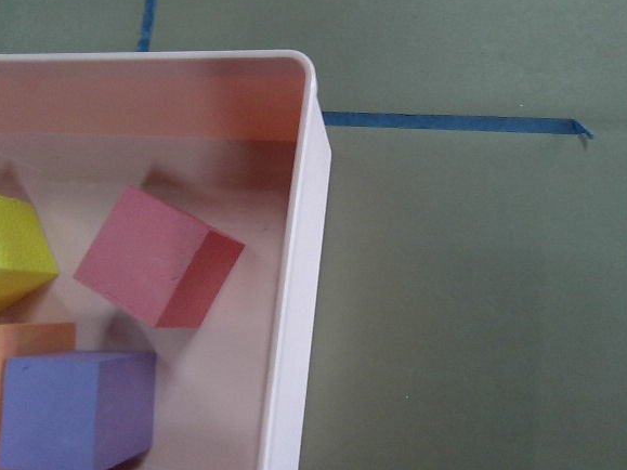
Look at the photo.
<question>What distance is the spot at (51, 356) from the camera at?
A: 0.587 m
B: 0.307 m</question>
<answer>B</answer>
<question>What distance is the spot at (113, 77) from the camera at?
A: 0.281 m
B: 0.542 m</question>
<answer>A</answer>
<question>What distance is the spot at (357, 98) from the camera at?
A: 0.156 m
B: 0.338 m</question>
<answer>B</answer>
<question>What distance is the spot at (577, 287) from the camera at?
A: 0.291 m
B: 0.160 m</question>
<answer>A</answer>
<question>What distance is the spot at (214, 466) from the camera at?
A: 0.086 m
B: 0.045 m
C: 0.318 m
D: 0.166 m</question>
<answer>C</answer>
